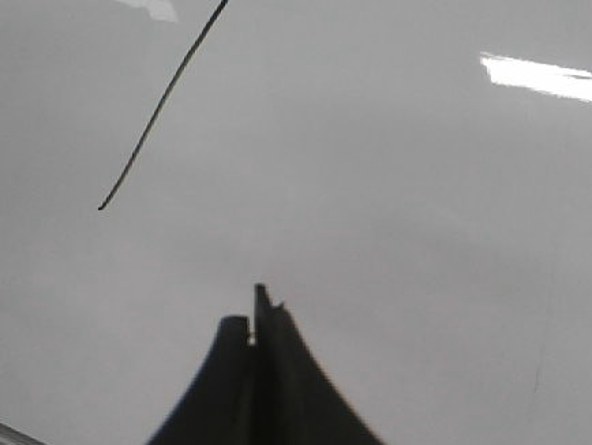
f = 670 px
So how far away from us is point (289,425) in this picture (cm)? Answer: ~8.0 centimetres
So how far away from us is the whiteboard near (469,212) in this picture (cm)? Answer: ~33.7 centimetres
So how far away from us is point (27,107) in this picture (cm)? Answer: ~41.5 centimetres
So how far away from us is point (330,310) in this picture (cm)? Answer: ~36.1 centimetres
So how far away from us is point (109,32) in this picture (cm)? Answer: ~39.3 centimetres
